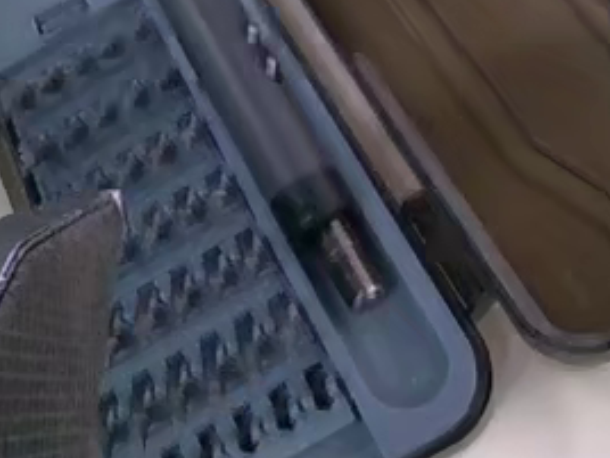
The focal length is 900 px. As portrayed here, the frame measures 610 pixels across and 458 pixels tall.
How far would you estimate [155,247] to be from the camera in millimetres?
203

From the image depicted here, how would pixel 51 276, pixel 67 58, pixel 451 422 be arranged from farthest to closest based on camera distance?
pixel 67 58 → pixel 451 422 → pixel 51 276

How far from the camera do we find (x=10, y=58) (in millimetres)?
234

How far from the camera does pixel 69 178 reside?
8.53 inches

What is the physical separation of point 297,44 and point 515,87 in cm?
5.3

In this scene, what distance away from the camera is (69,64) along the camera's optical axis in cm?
22.8

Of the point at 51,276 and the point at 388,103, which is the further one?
the point at 388,103

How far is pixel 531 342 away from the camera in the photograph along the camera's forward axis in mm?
179

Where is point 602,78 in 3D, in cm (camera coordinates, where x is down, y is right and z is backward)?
(-3.4, 6.7, -20.0)

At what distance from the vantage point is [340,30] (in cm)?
22.0

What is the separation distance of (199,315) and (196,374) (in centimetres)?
1.3

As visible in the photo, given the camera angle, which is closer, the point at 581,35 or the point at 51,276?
the point at 51,276

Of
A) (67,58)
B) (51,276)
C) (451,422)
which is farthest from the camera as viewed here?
(67,58)

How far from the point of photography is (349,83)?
0.686 ft

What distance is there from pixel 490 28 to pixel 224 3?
66mm

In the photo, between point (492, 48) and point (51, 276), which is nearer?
point (51, 276)

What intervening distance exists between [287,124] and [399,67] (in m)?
0.032

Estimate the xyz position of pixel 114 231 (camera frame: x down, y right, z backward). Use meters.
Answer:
(0.000, -0.020, -0.097)

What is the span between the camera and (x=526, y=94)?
0.664ft

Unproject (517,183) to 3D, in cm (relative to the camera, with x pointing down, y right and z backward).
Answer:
(-1.0, 4.6, -19.4)

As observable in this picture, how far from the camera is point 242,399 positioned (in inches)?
7.32

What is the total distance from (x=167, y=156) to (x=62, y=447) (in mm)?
136

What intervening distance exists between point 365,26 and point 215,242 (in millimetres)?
66
